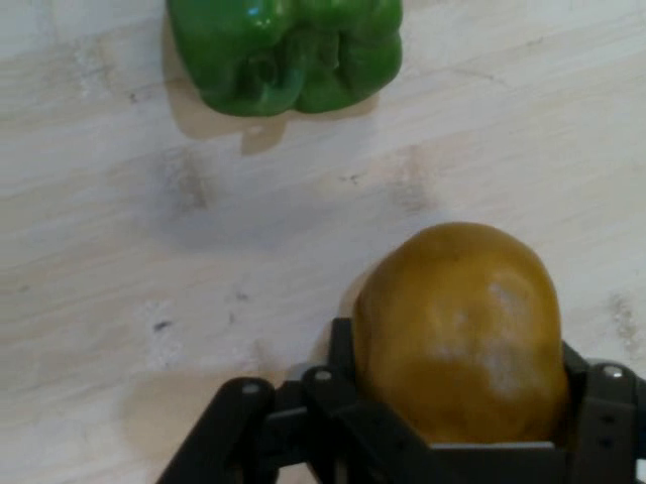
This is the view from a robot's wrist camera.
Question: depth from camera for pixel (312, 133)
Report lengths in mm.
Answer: 222 millimeters

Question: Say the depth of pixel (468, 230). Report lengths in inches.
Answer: 6.5 inches

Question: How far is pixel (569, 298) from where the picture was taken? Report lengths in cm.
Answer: 21.7 centimeters

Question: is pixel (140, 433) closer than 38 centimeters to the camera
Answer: yes

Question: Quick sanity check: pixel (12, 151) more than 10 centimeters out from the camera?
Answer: yes

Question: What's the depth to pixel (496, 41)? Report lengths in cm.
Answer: 23.3 centimeters

